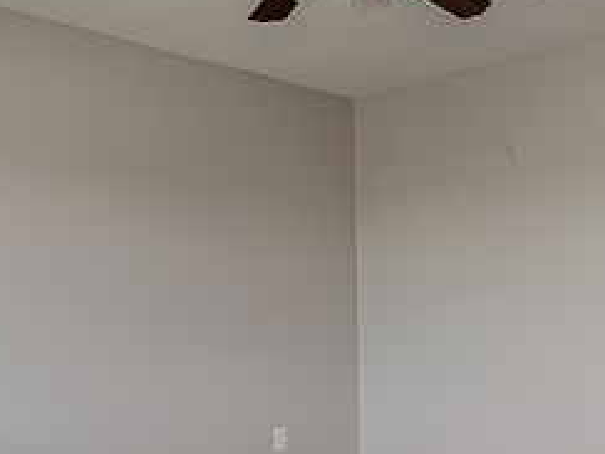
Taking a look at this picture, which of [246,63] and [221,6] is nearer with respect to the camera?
[221,6]

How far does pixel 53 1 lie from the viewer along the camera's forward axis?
361 cm

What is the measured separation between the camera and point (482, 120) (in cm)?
426

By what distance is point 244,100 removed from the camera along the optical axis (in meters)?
4.51

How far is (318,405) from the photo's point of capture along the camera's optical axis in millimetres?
4654

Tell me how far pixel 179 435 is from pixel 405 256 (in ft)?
5.27

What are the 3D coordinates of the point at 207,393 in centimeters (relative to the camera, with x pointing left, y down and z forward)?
(48, 87, 419)

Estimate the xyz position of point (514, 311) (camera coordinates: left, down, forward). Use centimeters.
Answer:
(-112, 44, 401)

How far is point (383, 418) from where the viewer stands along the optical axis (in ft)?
15.4

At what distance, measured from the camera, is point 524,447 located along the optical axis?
12.8 ft

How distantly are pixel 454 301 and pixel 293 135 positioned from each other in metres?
1.35

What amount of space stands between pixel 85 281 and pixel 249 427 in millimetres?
1181

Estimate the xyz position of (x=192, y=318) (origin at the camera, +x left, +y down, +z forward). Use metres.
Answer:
(0.54, 0.48, 4.19)

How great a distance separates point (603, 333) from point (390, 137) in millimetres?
1843

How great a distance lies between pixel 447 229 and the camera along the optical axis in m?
4.41

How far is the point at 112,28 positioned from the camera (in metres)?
3.93

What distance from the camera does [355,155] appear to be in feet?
16.4

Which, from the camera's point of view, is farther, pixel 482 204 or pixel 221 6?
pixel 482 204

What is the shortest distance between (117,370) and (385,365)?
1590mm

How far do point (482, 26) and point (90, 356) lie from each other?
2.36m
